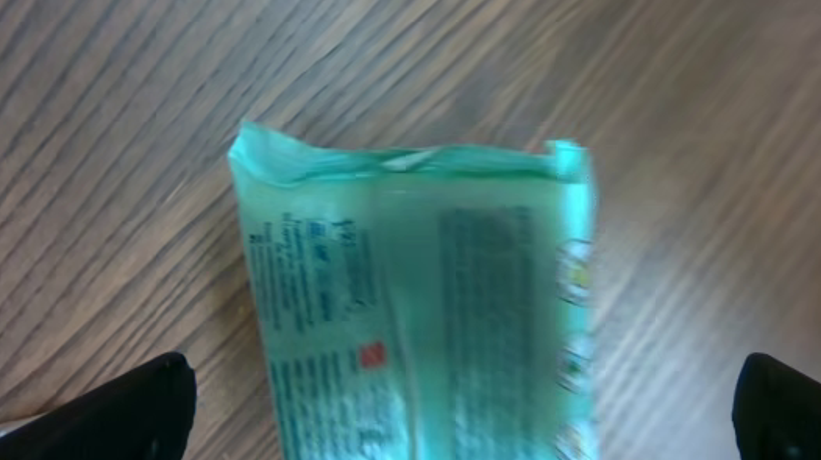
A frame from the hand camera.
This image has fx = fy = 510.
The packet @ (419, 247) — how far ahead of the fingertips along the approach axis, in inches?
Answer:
About 0.5 in along the axis.
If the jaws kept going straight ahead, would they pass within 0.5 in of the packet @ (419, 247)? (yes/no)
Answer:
No.
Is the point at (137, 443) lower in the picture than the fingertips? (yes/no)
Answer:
Yes.
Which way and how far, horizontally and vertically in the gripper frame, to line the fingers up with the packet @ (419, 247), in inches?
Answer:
Shift 0.3 in to the left and 0.9 in up.
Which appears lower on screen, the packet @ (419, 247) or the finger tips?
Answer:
In the image, the finger tips appear lower than the packet @ (419, 247).
